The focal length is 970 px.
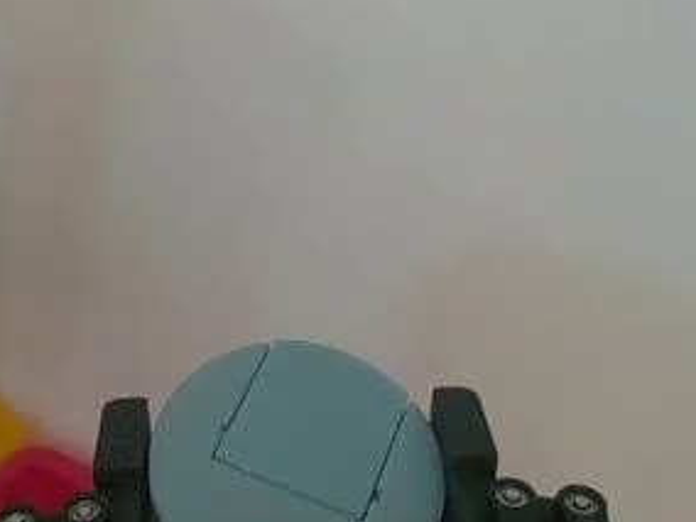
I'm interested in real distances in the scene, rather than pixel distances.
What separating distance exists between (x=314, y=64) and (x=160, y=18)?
0.06 metres

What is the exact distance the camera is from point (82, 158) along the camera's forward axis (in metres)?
0.38

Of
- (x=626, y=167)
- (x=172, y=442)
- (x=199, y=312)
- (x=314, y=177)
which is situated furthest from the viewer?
(x=199, y=312)

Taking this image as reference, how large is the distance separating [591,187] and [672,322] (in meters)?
0.05

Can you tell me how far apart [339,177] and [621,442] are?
0.403 ft

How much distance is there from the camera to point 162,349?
391 millimetres

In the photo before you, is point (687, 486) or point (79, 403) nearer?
point (687, 486)

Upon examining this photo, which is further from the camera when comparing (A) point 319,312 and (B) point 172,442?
(A) point 319,312

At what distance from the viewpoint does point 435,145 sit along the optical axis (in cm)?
30.8

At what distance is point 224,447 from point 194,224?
213mm

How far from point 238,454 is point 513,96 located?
17.0cm

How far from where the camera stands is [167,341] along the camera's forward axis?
389 millimetres

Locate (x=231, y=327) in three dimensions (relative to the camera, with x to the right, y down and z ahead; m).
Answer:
(-0.045, 0.025, 0.371)

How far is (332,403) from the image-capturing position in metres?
0.16

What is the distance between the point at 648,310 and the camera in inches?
11.58

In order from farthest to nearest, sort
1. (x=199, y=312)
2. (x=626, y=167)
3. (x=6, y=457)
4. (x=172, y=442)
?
(x=6, y=457)
(x=199, y=312)
(x=626, y=167)
(x=172, y=442)

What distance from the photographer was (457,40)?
0.29m

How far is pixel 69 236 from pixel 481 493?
0.28m

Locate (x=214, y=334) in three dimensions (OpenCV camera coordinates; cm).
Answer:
(-5.3, 2.9, 37.6)

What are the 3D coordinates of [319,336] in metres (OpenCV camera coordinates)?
(-0.011, 0.027, 0.353)

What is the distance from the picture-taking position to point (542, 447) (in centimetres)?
32.6

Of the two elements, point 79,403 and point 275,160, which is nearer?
point 275,160

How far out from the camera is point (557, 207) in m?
0.30
